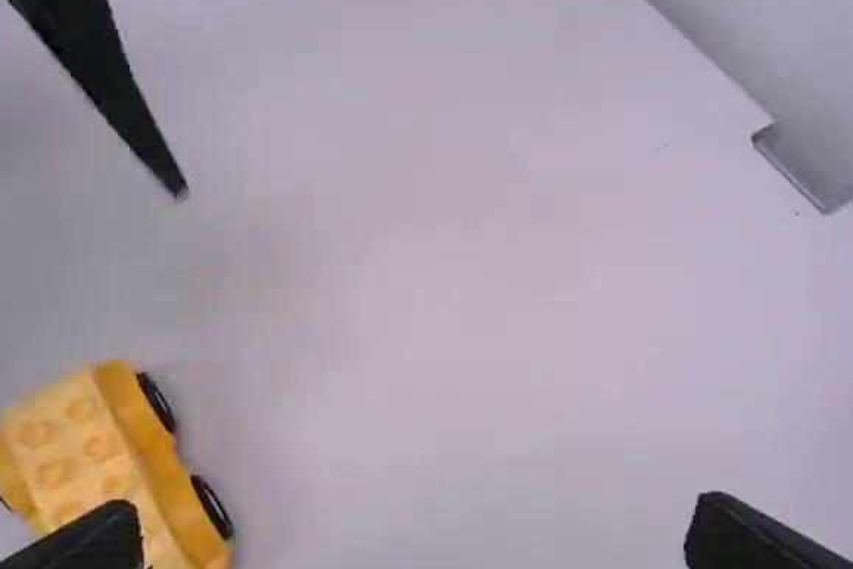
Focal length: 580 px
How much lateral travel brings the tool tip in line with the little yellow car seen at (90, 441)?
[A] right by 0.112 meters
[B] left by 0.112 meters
B
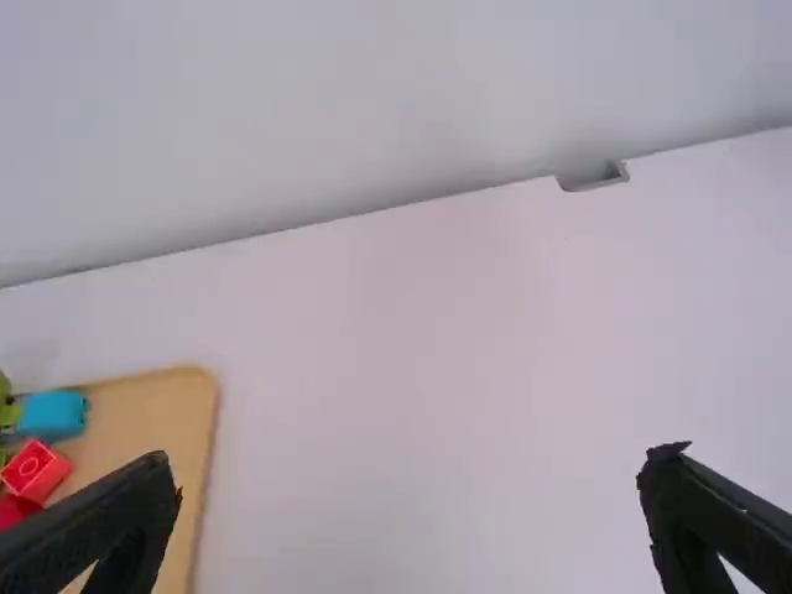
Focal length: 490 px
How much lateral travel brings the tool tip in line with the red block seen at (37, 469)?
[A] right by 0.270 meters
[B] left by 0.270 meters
B
